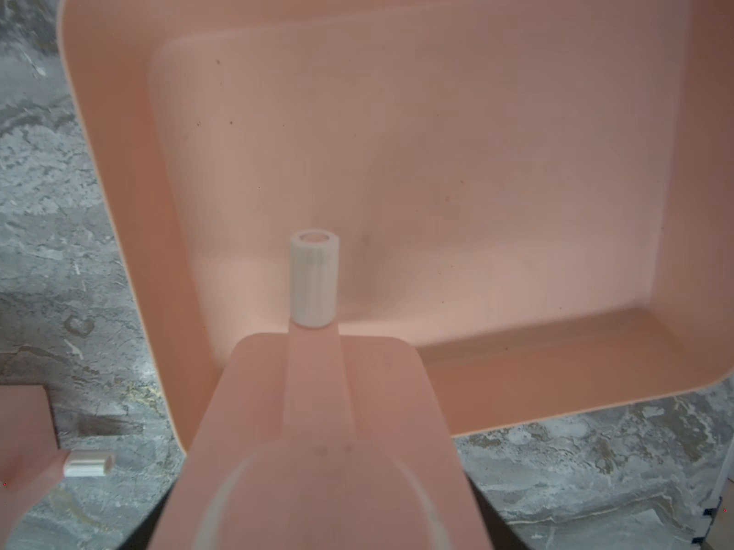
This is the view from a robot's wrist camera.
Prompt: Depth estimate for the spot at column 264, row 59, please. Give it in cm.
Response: 12.8 cm

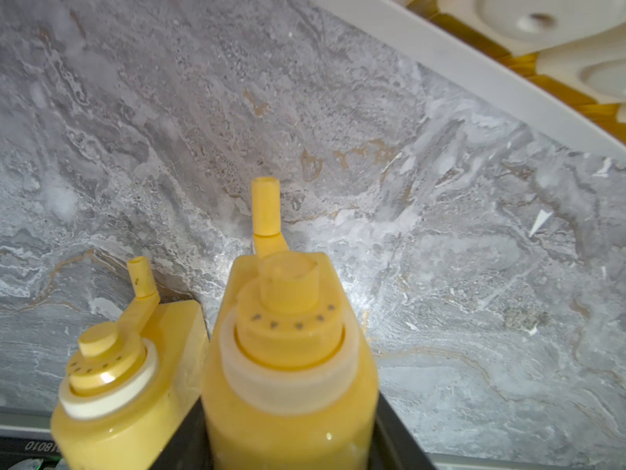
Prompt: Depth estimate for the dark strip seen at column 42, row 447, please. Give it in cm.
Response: 17.6 cm

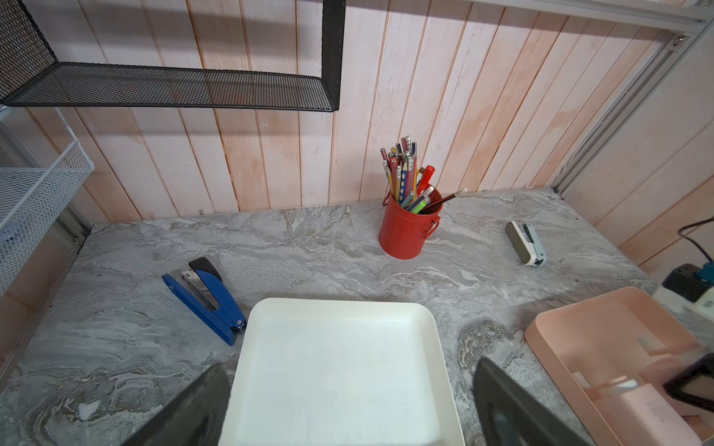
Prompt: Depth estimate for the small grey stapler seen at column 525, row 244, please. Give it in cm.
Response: 50.5 cm

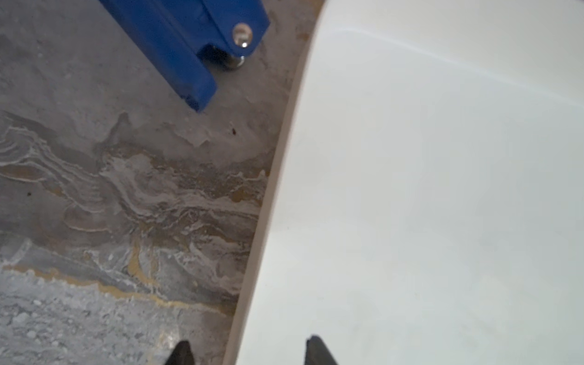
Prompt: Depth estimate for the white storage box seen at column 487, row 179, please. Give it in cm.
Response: 14.4 cm

